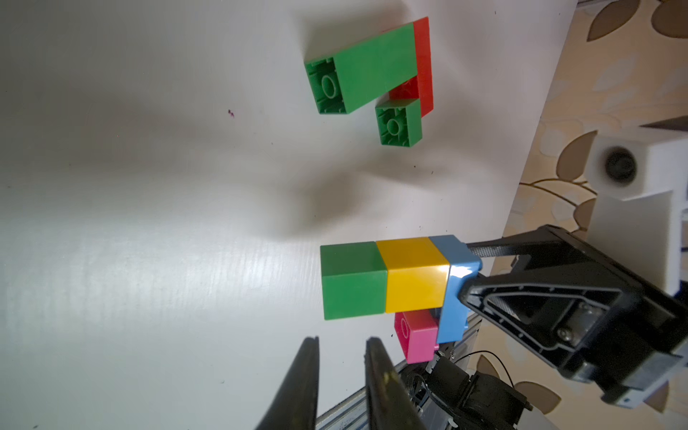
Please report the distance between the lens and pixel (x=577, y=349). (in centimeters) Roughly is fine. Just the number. 15
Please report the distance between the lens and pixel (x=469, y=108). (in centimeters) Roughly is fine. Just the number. 31
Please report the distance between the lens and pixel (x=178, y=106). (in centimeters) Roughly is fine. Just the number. 12
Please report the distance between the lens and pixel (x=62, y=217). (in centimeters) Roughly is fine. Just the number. 10
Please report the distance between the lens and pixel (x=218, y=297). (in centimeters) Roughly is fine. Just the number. 16
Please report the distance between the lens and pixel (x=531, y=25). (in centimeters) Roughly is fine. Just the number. 37
